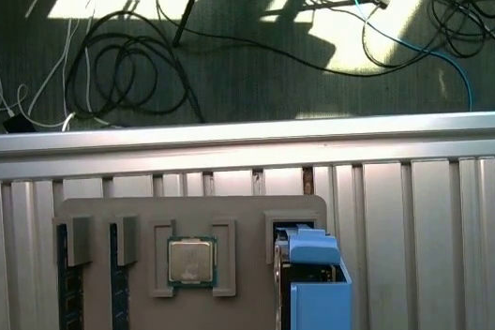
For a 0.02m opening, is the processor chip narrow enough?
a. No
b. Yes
a
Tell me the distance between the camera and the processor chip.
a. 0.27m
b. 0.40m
a
